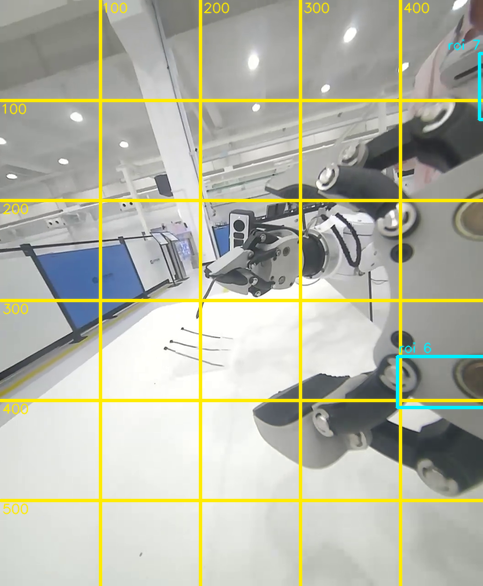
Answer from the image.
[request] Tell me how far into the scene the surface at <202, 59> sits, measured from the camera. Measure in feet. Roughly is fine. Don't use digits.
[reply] eight feet
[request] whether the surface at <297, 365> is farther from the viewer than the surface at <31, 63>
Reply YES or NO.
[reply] NO
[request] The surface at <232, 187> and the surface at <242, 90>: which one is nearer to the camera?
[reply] the surface at <242, 90>
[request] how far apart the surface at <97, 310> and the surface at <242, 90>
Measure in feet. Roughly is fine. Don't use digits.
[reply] twelve feet
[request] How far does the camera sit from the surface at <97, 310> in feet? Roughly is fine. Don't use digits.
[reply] seven feet
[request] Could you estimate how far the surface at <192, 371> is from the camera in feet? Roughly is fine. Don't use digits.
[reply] one foot
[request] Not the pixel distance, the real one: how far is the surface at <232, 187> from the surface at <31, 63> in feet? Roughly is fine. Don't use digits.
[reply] nine feet
